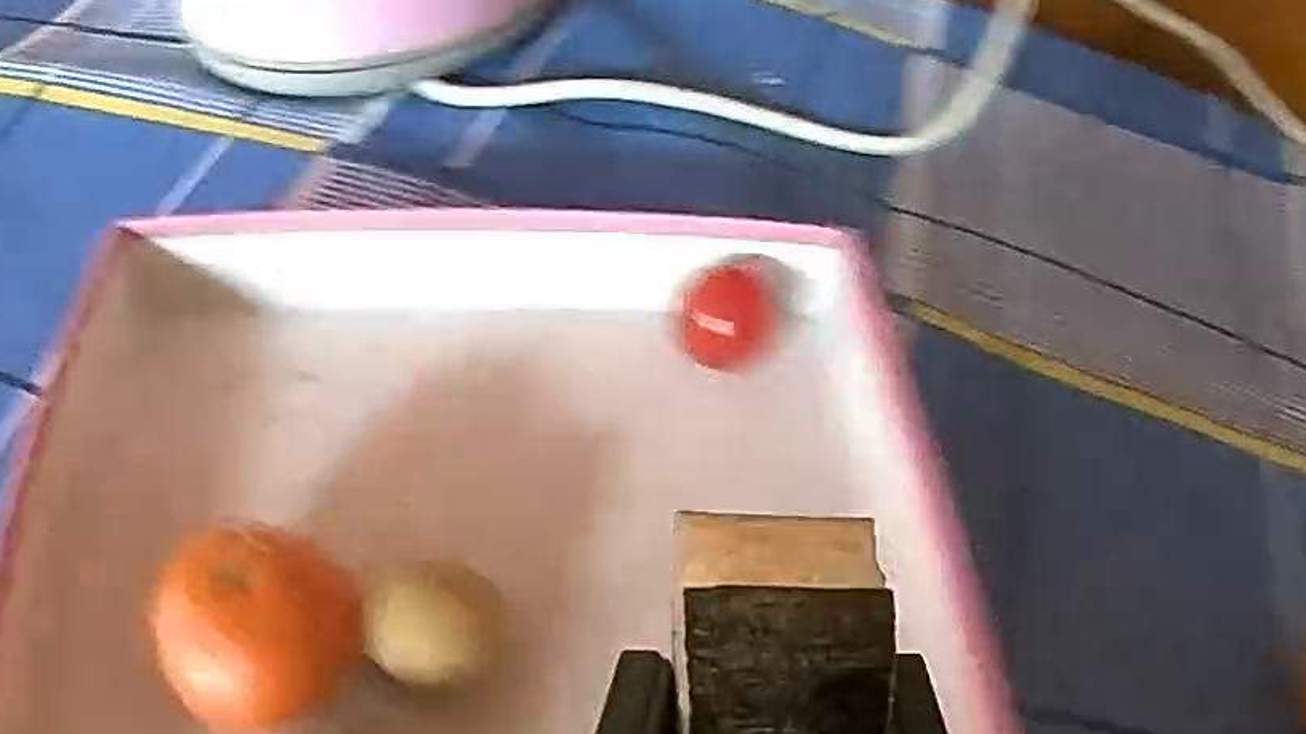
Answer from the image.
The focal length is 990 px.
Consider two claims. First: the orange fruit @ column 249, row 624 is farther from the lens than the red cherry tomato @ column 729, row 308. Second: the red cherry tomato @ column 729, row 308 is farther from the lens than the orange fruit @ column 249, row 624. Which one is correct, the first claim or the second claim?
The second claim.

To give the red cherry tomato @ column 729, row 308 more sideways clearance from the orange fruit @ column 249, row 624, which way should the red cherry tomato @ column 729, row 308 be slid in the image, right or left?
Right.

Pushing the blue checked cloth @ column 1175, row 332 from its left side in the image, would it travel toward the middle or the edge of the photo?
The edge.

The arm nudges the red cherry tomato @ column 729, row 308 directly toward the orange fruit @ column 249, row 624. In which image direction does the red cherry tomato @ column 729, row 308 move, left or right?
Left.

